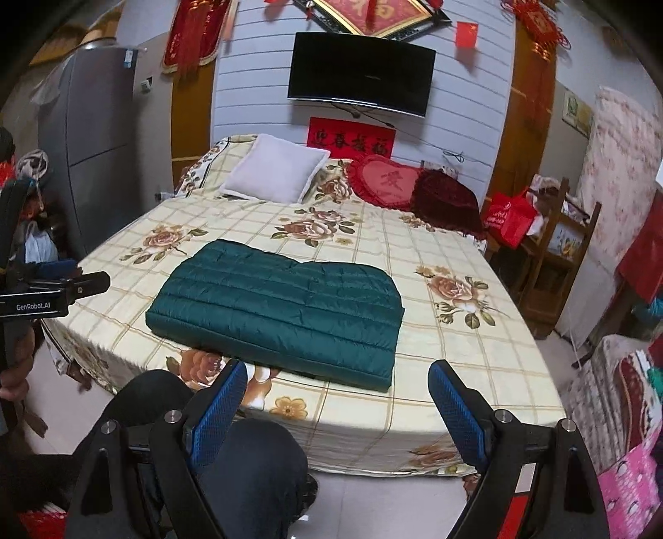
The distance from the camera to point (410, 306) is 58.0 centimetres.
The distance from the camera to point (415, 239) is 91.0 centimetres.
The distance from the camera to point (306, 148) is 111.4 centimetres.
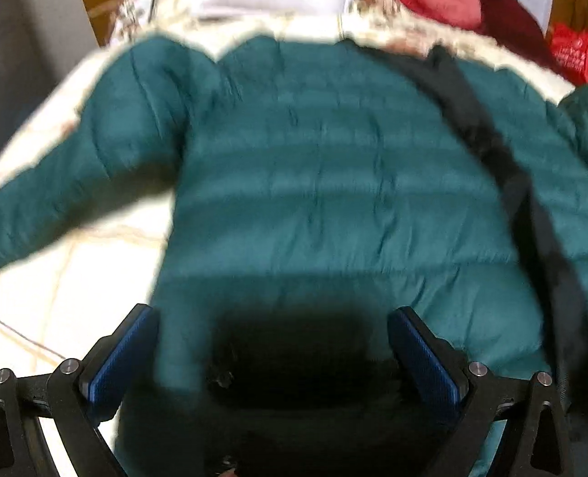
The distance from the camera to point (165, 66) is 16.6 centimetres.
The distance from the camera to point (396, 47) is 35.6 centimetres.
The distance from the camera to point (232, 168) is 15.7 centimetres.
